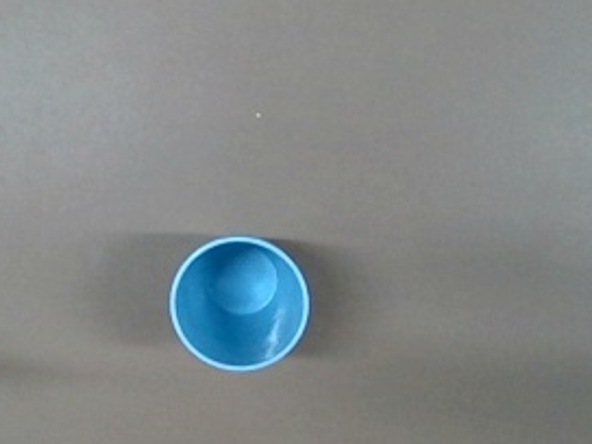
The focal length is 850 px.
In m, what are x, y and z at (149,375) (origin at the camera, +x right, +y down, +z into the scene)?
(-0.104, 0.108, 0.589)

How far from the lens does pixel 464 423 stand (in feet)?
1.977

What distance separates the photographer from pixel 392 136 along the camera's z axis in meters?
0.587

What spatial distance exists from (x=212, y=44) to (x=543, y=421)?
1.130 ft

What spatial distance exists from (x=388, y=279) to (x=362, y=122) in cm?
10.9

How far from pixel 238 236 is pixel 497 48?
216 mm

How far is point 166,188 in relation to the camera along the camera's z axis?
581 millimetres

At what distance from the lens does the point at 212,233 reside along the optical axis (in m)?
0.585

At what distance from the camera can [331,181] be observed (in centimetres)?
58.7

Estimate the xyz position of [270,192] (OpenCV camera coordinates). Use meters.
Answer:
(-0.019, -0.020, 0.585)

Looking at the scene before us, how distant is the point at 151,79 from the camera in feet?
1.888

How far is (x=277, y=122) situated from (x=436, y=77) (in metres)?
0.111

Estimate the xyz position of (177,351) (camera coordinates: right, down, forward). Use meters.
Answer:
(-0.084, 0.091, 0.589)

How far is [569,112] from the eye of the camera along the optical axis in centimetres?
59.3

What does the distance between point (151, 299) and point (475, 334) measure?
225 millimetres

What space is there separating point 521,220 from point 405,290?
0.091 metres

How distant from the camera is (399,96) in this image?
0.586 m

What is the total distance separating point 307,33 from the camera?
580mm
